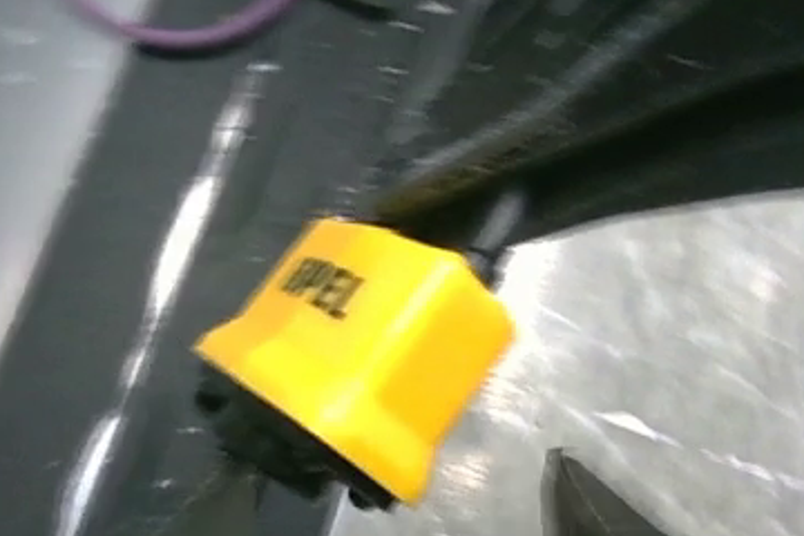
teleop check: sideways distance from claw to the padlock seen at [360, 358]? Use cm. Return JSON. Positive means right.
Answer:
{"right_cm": -0.4}
